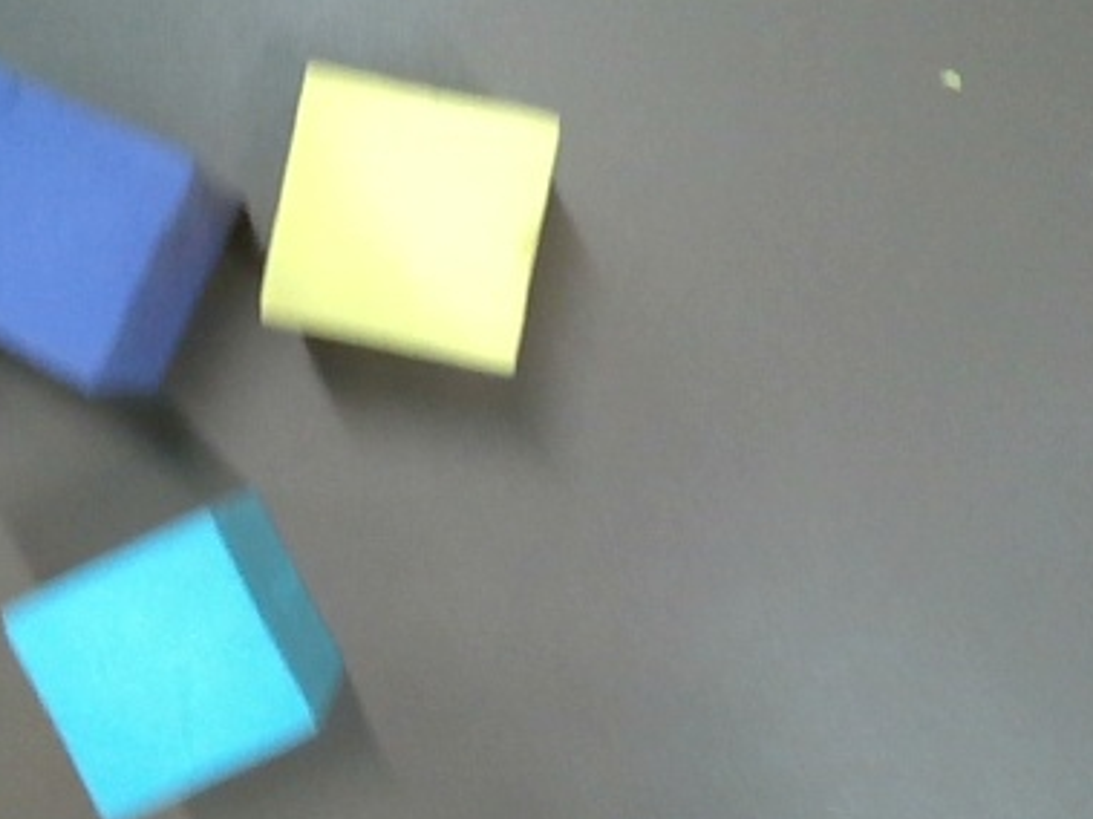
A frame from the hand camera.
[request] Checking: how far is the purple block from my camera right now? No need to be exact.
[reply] About 10 inches
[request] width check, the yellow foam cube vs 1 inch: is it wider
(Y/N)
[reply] Y
